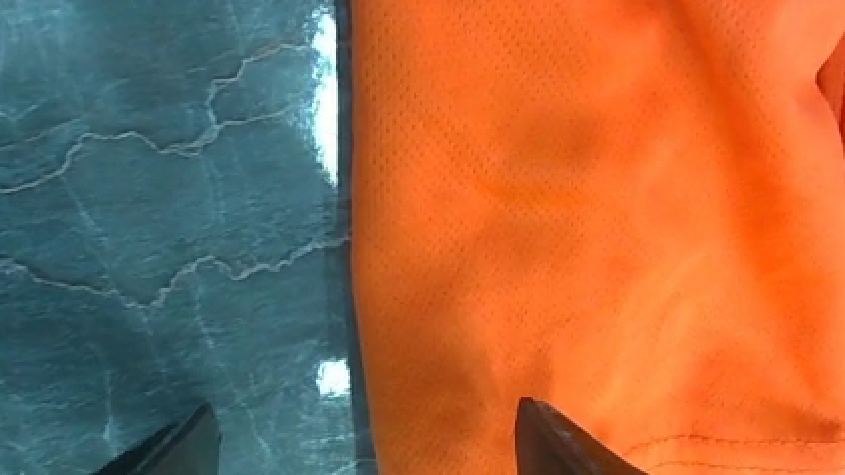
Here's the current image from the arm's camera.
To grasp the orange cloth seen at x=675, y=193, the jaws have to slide right.
